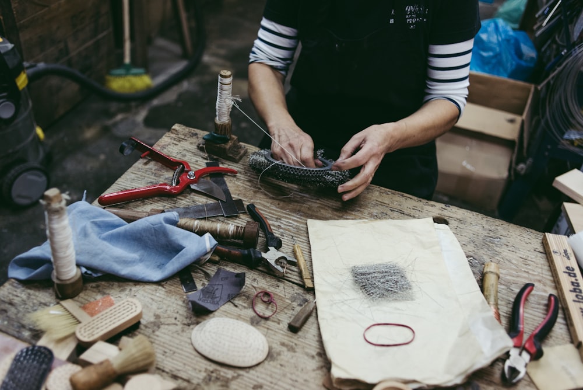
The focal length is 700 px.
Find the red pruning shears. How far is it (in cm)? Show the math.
Location: (176, 181)
Opposite edges: (99, 196), (235, 174)
Apparent span = sqrt((235 - 99)^2 + (196 - 174)^2) = 138 px
True span ≈ 24.0 cm
Distance = focal length * true span / apparent span = 700 * 24.0 / 138 = 121.7 cm
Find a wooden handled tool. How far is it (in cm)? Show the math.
Location: (200, 226)
Opposite edges: (105, 208), (257, 236)
Apparent span = sqrt((257 - 105)^2 + (236 - 208)^2) = 155 px
True span ≈ 24.7 cm
Distance = focal length * true span / apparent span = 700 * 24.7 / 155 = 111.5 cm
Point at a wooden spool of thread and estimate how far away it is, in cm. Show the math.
Location: (60, 245)
Opposite edges: (51, 188), (70, 296)
Apparent span = sqrt((70 - 51)^2 + (296 - 188)^2) = 110 px
True span ≈ 14.8 cm
Distance = focal length * true span / apparent span = 700 * 14.8 / 110 = 94.2 cm
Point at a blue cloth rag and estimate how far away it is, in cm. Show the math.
Location: (120, 246)
Opposite edges: (11, 260), (216, 243)
Apparent span = sqrt((216 - 11)^2 + (260 - 243)^2) = 206 px
True span ≈ 31.3 cm
Distance = focal length * true span / apparent span = 700 * 31.3 / 206 = 106.4 cm
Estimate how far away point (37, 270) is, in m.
1.02
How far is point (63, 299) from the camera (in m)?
1.00
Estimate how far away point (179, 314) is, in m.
1.01
